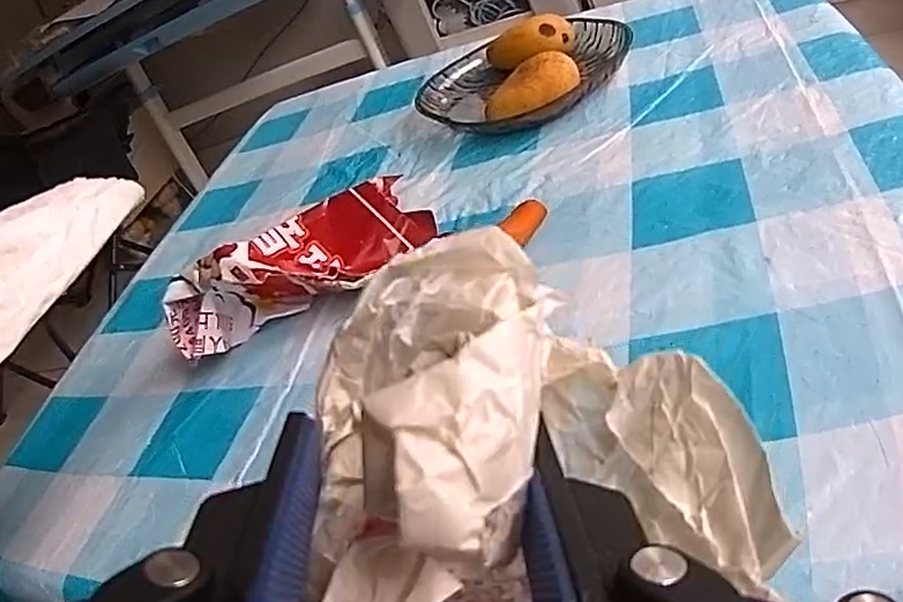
- Where should a highlight box go to cover the blue checked cloth at (759, 203), right or left?
- right
- In a left-right mirrored copy of this photo, which side shows the red snack wrapper, left or right?
- right
- Should a centred tool travel towards or away from the right side of the frame to grab the blue checked cloth at (759, 203)?
- towards
